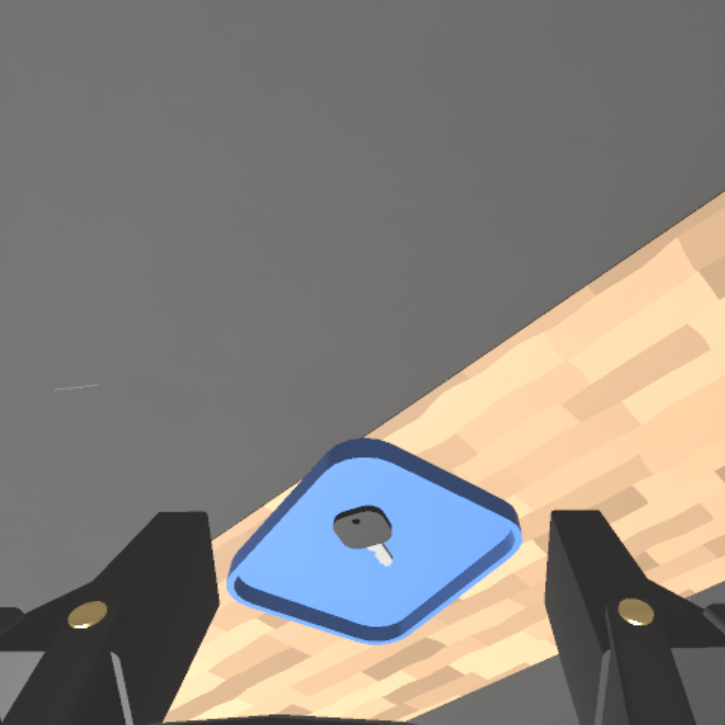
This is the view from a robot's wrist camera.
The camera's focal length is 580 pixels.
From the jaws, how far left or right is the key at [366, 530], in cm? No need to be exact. Left 2 centimeters
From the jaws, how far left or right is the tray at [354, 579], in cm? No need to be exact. Left 3 centimeters
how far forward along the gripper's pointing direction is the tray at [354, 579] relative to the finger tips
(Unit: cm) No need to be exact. Around 16 centimeters
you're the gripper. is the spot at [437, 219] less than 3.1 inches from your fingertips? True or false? False
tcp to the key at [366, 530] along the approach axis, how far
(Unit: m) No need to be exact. Around 0.15 meters
